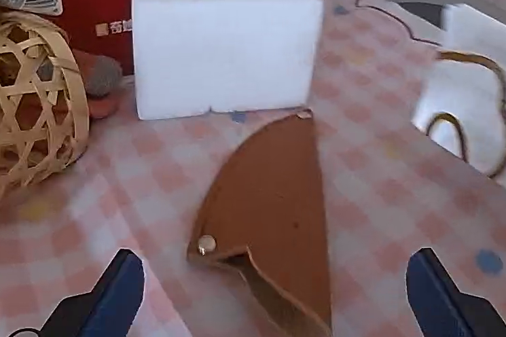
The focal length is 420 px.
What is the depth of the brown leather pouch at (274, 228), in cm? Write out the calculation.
Real size ~ 5.7 cm
Opposite edges: (192, 234), (326, 225)
Size in pixels = sqrt((326 - 192)**2 + (234 - 225)**2) = 134 px
Distance from the camera = focal length * real size / size in pixels = 420 * 5.7 / 134 = 17.9 cm
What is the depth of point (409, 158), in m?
0.226
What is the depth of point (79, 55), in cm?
22.9
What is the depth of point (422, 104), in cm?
20.9
